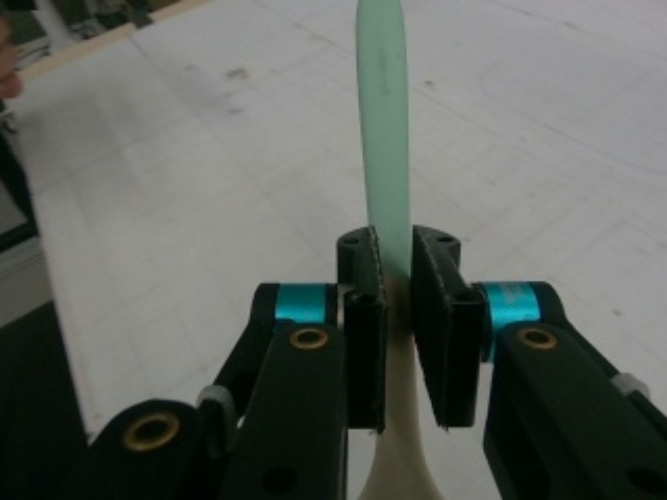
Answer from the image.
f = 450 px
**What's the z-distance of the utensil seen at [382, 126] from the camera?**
10.1 centimetres

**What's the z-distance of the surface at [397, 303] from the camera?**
10.3 centimetres

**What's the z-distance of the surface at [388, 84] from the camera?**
10.1 centimetres

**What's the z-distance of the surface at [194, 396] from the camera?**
18.8 centimetres

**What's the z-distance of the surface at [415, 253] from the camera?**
9.9 centimetres

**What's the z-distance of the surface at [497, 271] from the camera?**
19.8 centimetres

